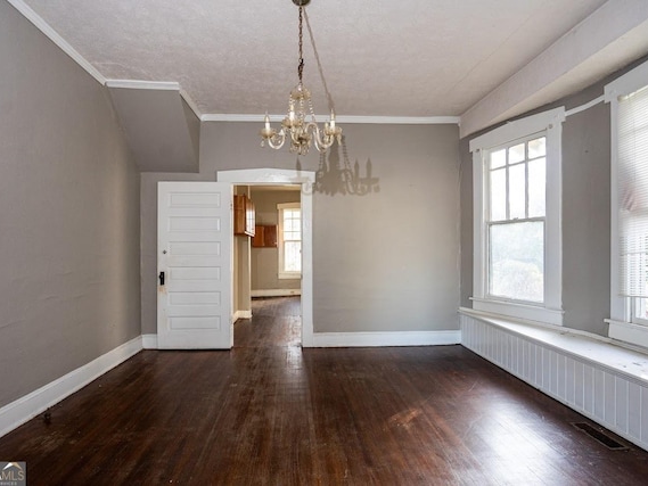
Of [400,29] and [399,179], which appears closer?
[400,29]

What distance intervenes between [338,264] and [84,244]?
2742 millimetres

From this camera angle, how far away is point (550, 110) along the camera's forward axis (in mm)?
3484

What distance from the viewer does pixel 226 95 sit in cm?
397

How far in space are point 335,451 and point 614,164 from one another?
2.95 m

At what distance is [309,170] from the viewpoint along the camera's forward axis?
4619 mm

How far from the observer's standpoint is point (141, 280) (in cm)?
447

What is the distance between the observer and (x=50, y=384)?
2.85 m

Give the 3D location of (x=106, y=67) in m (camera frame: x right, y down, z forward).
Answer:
(-2.02, -1.63, 3.37)

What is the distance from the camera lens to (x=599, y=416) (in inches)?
103

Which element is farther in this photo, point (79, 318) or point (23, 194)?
point (79, 318)

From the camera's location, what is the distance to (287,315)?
6906 mm

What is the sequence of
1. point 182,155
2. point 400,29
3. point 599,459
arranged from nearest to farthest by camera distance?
point 599,459 → point 400,29 → point 182,155

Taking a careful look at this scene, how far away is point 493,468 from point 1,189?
11.4 feet

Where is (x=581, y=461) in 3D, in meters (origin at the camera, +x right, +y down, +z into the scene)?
(1.50, 1.28, 2.17)

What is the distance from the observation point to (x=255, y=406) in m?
2.87

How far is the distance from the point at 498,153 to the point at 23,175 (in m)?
4.46

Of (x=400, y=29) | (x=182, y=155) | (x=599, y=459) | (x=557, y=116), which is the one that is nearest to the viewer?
(x=599, y=459)

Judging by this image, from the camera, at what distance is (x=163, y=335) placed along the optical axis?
4.43m

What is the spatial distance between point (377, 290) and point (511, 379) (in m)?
1.75

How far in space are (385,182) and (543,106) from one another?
1831mm

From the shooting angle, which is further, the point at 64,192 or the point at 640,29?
the point at 64,192

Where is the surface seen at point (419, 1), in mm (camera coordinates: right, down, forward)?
(648, -1642, 2507)
